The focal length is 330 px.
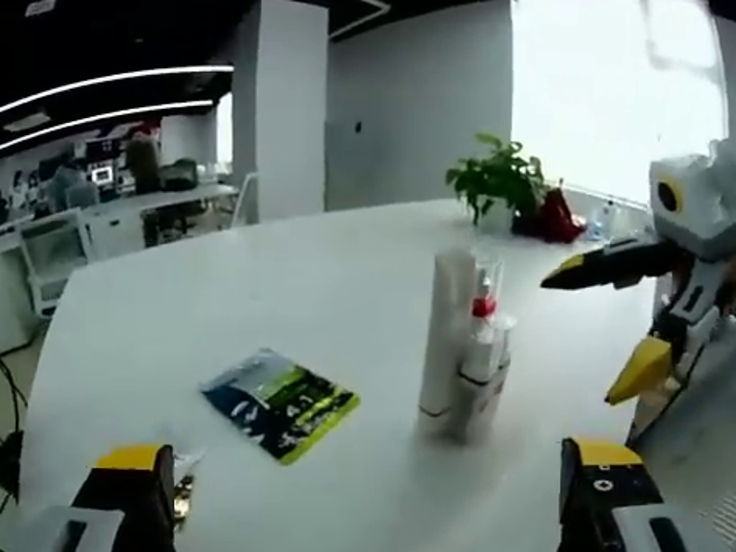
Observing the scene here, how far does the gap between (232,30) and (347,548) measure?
5.187m

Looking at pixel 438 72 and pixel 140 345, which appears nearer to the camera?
pixel 140 345

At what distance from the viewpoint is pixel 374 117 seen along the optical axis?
3.198 meters

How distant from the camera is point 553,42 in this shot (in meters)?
1.780

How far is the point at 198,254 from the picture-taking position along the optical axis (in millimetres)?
825

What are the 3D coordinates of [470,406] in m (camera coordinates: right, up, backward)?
(0.090, -0.114, -0.263)

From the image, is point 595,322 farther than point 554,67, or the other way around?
point 554,67

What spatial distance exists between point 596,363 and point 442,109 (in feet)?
9.202

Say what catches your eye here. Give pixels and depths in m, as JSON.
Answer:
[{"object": "potted plant", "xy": [497, 179], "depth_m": 1.019}]

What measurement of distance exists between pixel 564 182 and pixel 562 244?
4.809 feet

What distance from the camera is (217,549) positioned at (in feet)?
0.546

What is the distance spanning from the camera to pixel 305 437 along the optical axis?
0.290m

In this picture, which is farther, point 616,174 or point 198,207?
point 198,207

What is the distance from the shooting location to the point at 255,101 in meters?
2.472

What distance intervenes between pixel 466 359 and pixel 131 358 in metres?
0.446

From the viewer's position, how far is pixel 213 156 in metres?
5.510

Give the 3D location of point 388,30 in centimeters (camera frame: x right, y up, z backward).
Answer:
(21.1, 259.8, -276.6)

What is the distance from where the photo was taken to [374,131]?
10.661 feet
